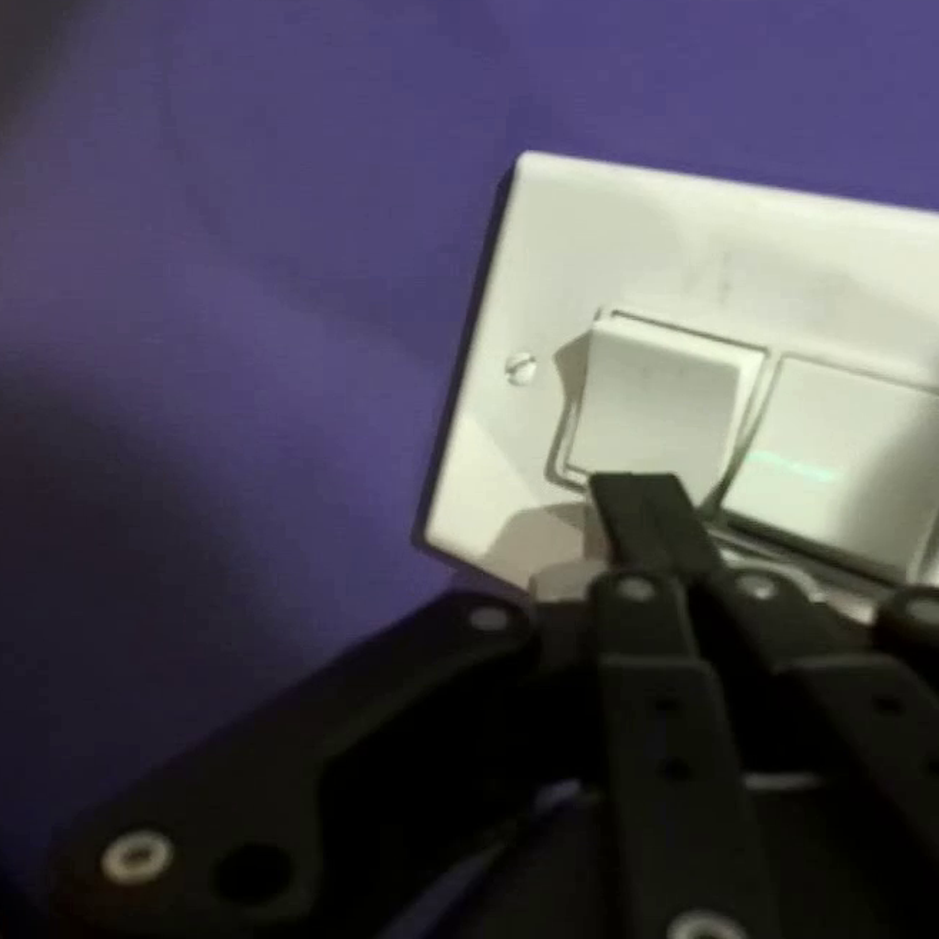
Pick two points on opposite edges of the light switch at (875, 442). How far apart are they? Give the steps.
Physical span ≈ 5.2 cm
Opposite edges: (856, 572), (909, 211)
Span in the image = √((909 - 856)² + (572 - 211)²) = 365 px
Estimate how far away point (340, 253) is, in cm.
22.5
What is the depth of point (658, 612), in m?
0.123
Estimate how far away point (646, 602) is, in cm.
12.5
